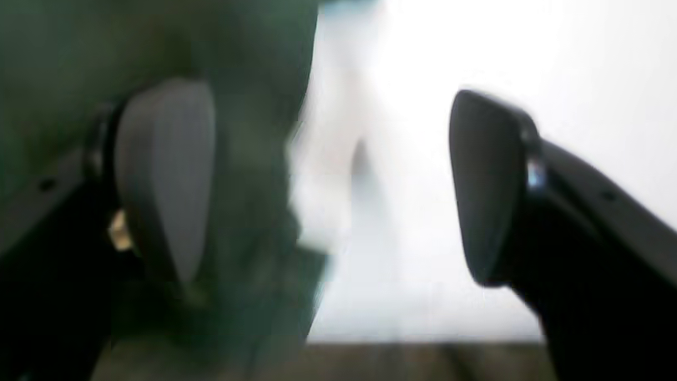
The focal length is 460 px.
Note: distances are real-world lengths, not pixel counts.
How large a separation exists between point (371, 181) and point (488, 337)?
12.2 cm

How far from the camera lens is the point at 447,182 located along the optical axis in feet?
0.79

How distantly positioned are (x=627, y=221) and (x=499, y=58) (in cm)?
17.9

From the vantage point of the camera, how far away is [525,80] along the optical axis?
9.20 inches

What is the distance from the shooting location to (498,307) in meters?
0.27

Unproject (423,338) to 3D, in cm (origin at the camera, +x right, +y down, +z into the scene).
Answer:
(4.8, 8.3, 26.7)

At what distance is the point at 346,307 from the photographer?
9.83 inches

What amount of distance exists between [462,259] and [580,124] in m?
0.10

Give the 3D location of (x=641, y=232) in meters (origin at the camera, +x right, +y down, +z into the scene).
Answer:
(0.042, 0.006, 0.065)

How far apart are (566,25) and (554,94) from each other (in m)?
0.04

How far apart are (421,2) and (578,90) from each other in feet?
0.33

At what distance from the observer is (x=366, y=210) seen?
0.775 ft

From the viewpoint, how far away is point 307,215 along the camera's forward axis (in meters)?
0.23

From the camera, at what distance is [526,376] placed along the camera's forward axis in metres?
0.28

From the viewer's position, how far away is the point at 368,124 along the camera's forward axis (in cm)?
22.2

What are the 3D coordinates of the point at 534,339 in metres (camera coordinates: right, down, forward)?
(0.116, 0.088, 0.282)

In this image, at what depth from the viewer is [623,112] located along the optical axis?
25.2 centimetres

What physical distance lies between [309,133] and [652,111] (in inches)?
7.66
